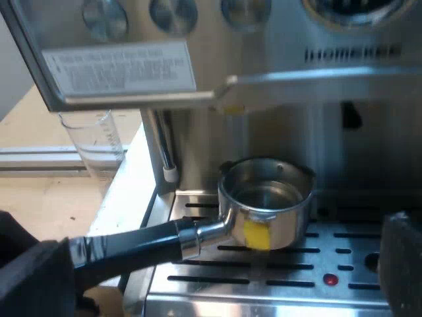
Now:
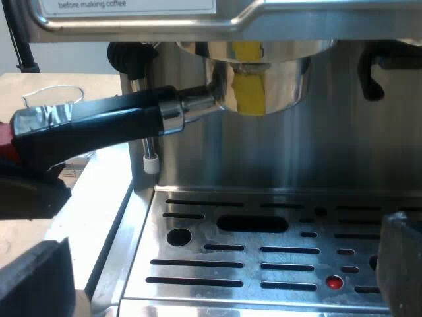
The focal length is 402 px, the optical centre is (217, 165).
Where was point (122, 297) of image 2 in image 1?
[148, 293]
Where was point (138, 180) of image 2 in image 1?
[161, 186]
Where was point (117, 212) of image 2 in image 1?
[143, 215]
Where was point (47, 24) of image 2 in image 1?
[65, 101]
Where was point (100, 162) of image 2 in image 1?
[128, 167]
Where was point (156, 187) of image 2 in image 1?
[177, 191]
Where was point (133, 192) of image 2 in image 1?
[157, 196]
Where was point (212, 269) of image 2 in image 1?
[223, 268]
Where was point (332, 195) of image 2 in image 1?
[335, 195]
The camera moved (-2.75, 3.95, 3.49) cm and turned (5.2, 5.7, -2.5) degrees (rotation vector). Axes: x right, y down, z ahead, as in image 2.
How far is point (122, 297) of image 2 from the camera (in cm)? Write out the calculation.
Same point in image 1: (148, 293)
Lens distortion: small
Corrected for the turn = (148, 293) rotated by (-5.2, -5.7, 2.5) degrees = (96, 334)
Shift in y = 334 - 297 = 37 px
Pixels from centre = 334 - 165 = 169 px
Depth = (focal length * move down - pixels from centre * move ahead) / shift = (402 * 3.95 - 169 * 3.49) / 37 = (1587.9 - 589.81) / 37 = 998.09 / 37 = 27.0 cm
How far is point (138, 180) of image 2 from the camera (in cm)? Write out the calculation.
Same point in image 1: (161, 186)
Lens distortion: small
Corrected for the turn = (161, 186) rotated by (-5.2, -5.7, 2.5) degrees = (117, 220)
Shift in y = 220 - 180 = 40 px
Pixels from centre = 220 - 165 = 55 px
Depth = (focal length * move down - pixels from centre * move ahead) / shift = (402 * 3.95 - 55 * 3.49) / 40 = (1587.9 - 191.95) / 40 = 1395.95 / 40 = 34.9 cm
